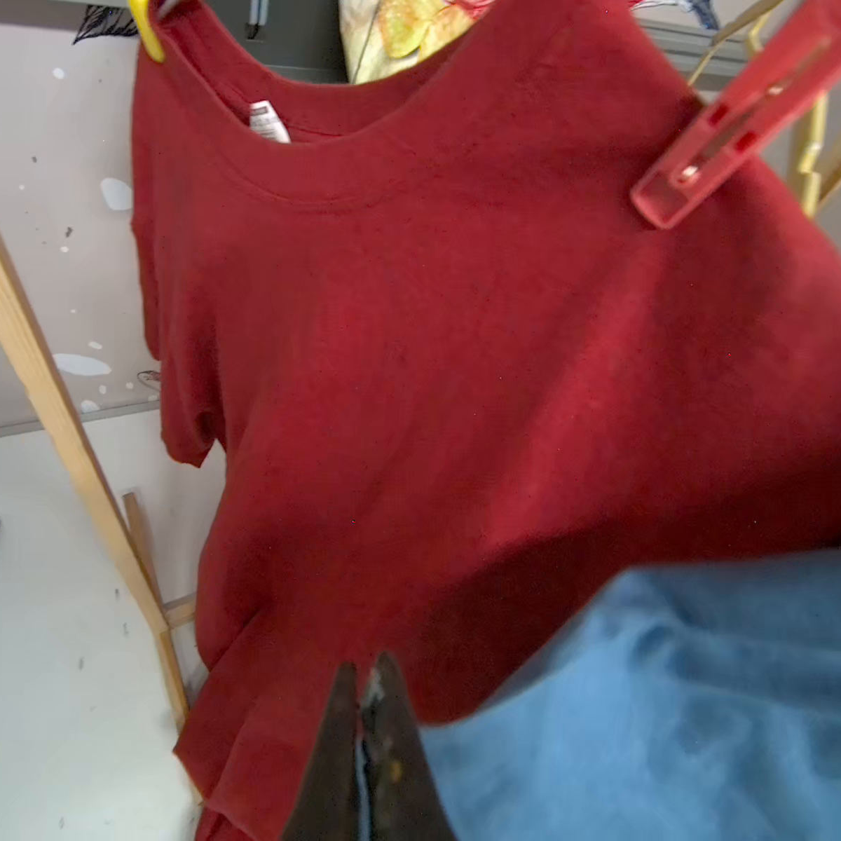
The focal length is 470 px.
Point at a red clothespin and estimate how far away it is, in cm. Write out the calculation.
Position in the image: (830, 33)
Opposite edges: (746, 67), (794, 119)
Size in pixels = √((794 - 746)² + (119 - 67)²) = 71 px
Actual size ≈ 1.2 cm
Depth = focal length · actual size / size in pixels = 470 · 1.2 / 71 = 7.9 cm
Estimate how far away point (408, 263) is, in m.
0.158
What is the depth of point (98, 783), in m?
0.364
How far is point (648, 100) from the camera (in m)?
0.098
